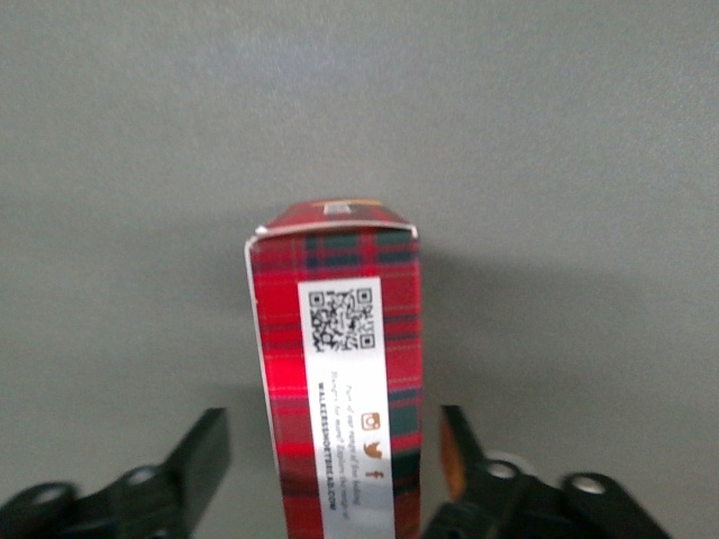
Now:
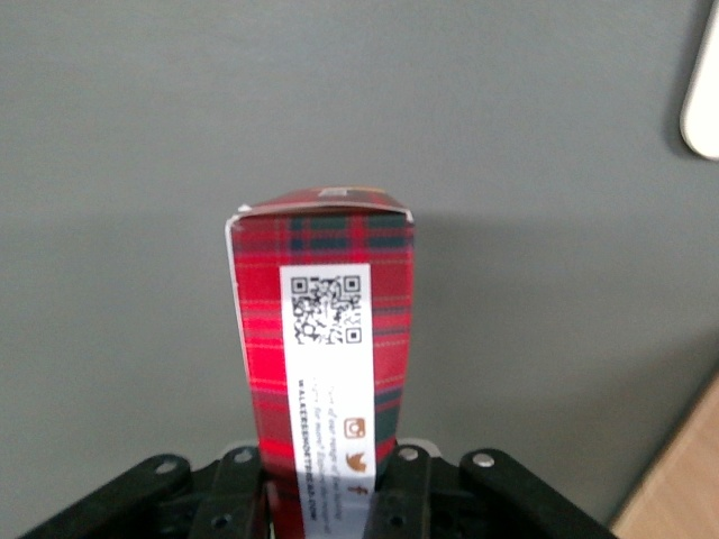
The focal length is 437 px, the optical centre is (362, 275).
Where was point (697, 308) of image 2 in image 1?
out of view
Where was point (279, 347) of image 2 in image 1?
moved
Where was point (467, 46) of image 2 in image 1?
[700, 96]
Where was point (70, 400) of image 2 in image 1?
out of view
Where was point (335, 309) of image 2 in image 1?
moved
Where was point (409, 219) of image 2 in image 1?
moved
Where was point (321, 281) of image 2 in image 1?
moved
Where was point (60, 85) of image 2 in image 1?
out of view
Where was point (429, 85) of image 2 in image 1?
[617, 156]
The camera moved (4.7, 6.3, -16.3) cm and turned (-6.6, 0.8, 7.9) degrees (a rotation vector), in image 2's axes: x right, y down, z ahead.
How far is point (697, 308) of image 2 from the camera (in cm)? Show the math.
In image 1: out of view, so can't triangulate
Depth ≈ 44.3 cm
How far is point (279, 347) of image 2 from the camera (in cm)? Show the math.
In image 1: it moved, so can't triangulate
Depth ≈ 11.1 cm
